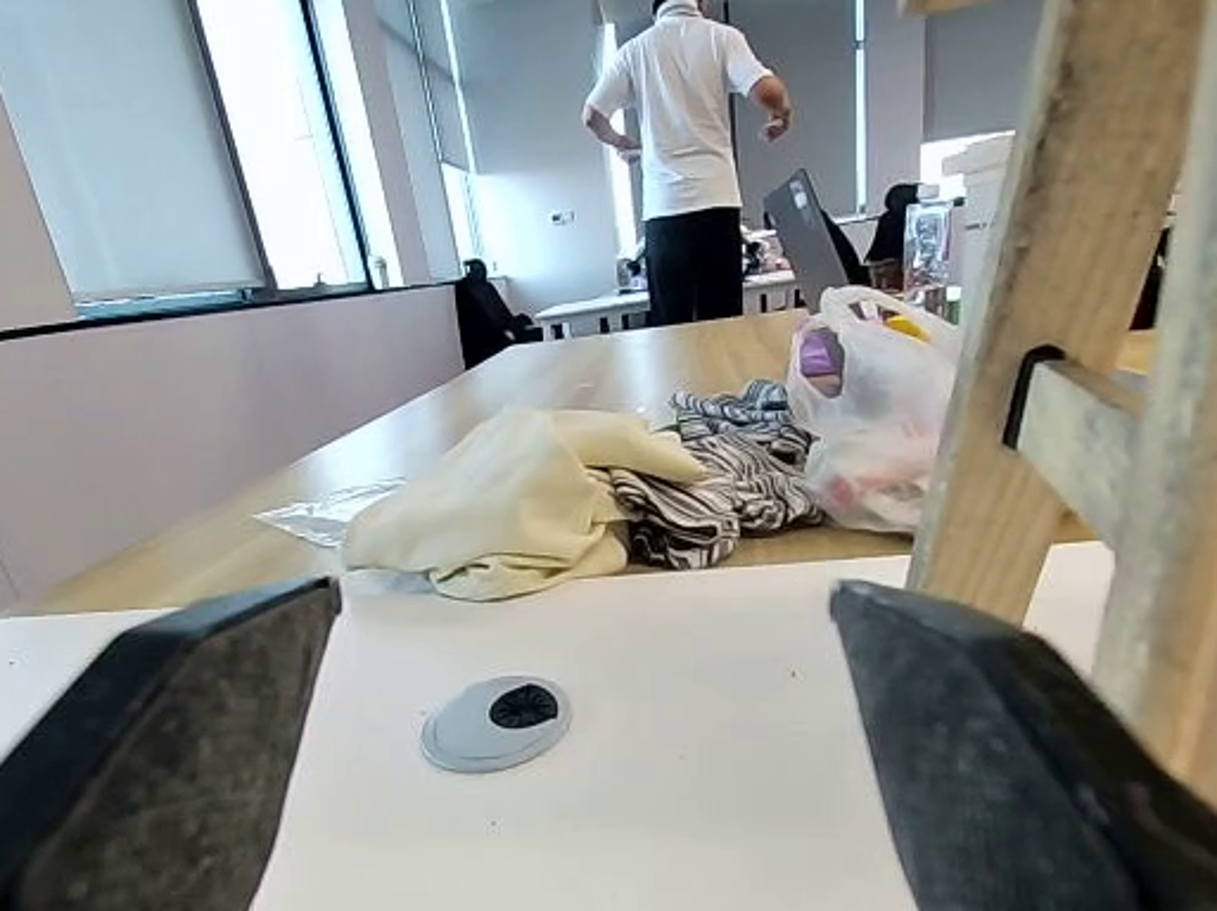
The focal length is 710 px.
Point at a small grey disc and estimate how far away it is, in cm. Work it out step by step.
Position in the image: (501, 722)
Opposite edges: (423, 743), (568, 706)
Span in pixels = sqrt((568 - 423)^2 + (743 - 706)^2) = 150 px
Physical span ≈ 5.8 cm
Distance = focal length * physical span / span in pixels = 710 * 5.8 / 150 = 27.5 cm
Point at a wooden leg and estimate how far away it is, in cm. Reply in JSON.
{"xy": [1097, 153], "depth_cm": 11.5}
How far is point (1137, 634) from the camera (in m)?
0.07
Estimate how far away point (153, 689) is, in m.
0.06
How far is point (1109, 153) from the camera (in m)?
0.12
